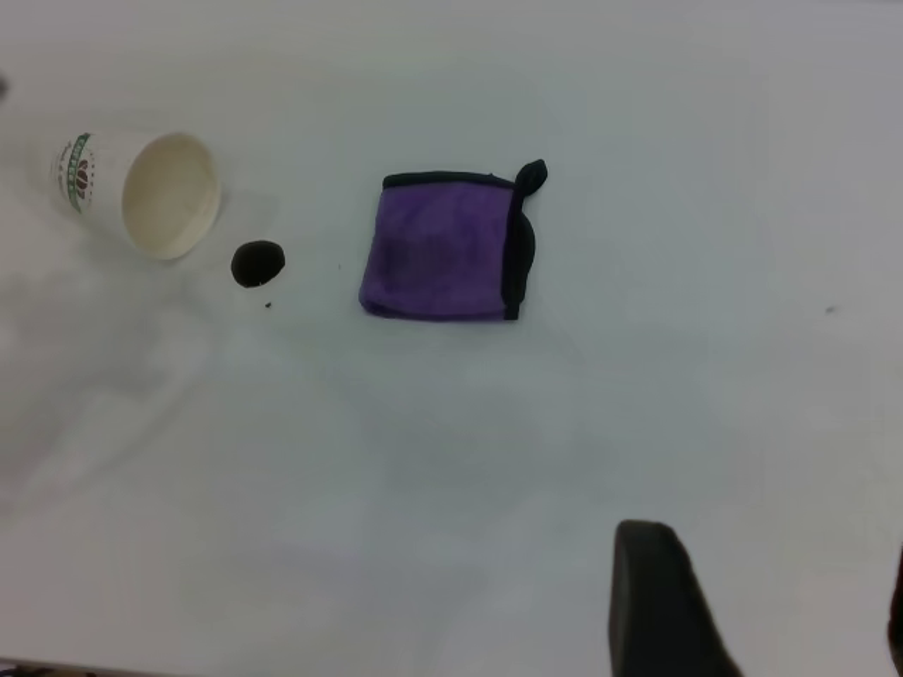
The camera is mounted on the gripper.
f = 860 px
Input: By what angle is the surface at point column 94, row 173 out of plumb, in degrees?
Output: 51
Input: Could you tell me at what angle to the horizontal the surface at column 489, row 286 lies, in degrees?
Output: 5
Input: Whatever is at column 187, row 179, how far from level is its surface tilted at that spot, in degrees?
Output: 80
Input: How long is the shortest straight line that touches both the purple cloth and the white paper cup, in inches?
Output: 5
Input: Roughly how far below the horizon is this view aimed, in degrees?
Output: 57
